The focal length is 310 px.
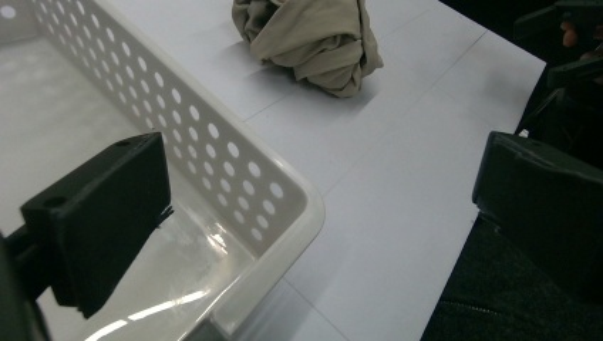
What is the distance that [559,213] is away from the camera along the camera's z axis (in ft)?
0.214

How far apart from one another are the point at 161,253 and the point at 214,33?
0.238 m

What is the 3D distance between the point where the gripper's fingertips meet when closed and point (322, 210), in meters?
0.032

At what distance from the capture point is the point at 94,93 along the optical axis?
0.234m

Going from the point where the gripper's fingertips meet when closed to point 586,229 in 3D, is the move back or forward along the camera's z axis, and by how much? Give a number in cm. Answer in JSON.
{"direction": "back", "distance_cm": 4.7}

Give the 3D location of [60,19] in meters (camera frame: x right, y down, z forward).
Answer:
(-0.166, -0.105, 0.211)

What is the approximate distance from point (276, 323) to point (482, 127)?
31.8cm

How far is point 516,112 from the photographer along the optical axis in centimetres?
39.4

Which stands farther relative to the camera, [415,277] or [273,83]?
[273,83]

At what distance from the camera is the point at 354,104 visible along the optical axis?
31.5 cm

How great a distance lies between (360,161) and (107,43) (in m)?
0.201

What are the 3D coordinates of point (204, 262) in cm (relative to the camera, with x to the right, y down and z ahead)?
(-5.9, 5.5, 18.6)

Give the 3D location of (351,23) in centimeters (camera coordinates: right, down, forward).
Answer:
(4.3, -12.5, 26.0)

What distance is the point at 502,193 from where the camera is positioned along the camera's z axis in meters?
0.078

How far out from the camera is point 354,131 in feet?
0.957

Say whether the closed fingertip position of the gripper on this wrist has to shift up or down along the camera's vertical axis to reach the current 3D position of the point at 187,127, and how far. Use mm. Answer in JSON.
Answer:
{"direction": "up", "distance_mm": 20}

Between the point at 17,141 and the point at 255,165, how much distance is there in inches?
6.70

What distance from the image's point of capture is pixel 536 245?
0.071m

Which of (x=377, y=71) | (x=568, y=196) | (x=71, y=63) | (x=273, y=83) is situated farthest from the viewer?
(x=377, y=71)

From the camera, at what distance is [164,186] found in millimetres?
84

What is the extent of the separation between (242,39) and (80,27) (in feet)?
0.528

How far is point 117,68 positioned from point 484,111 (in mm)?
387

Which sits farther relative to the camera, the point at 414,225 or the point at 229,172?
the point at 414,225

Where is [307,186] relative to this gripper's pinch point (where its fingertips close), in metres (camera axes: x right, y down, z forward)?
(-0.002, 0.012, 0.027)

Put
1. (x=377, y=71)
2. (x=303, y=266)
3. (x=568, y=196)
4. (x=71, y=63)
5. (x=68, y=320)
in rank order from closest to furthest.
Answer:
(x=568, y=196)
(x=68, y=320)
(x=303, y=266)
(x=71, y=63)
(x=377, y=71)

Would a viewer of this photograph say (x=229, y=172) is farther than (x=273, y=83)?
No

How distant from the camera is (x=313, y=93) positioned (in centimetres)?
30.8
